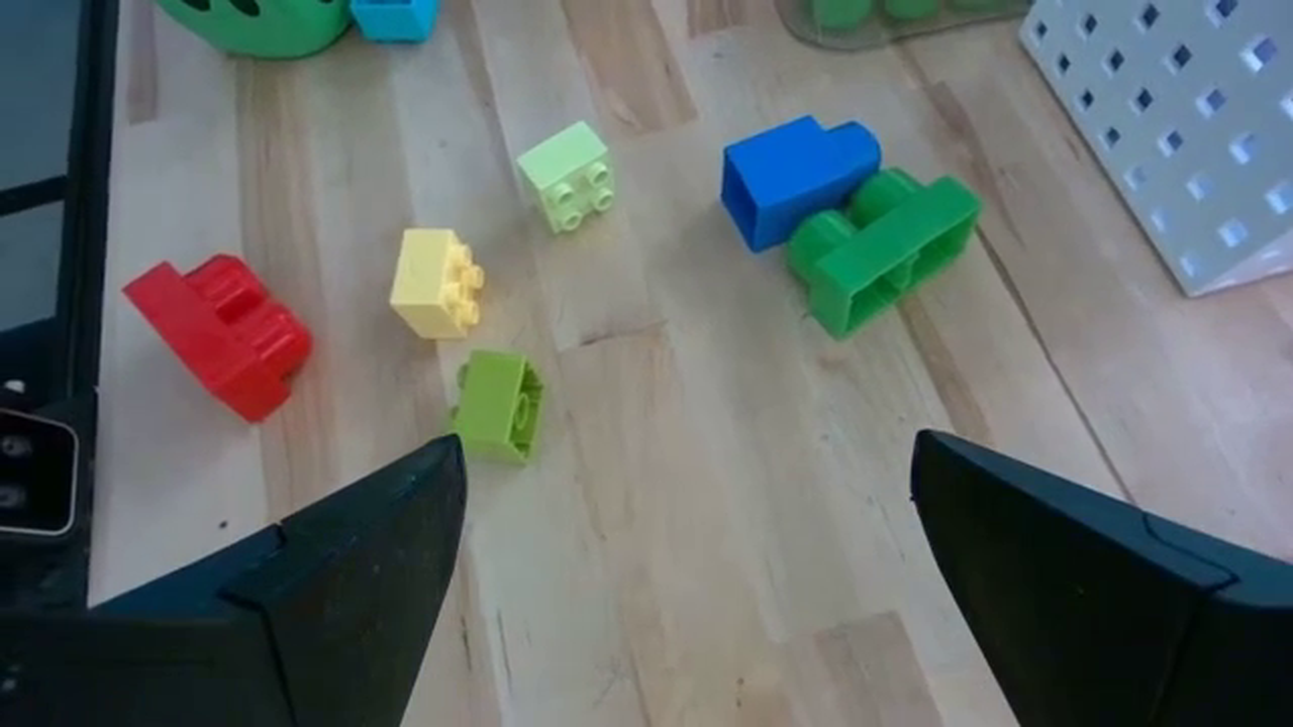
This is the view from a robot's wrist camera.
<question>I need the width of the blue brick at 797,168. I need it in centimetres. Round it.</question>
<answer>Maybe 4 centimetres.</answer>
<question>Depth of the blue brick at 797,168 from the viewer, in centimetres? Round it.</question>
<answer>Looks like 25 centimetres.</answer>
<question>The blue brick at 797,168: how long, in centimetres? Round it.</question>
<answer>Best guess, 6 centimetres.</answer>
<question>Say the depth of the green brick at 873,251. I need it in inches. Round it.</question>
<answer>I'd say 9 inches.</answer>
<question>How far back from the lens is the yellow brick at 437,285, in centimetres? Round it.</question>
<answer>24 centimetres.</answer>
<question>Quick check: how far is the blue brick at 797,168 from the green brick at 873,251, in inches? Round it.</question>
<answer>Roughly 2 inches.</answer>
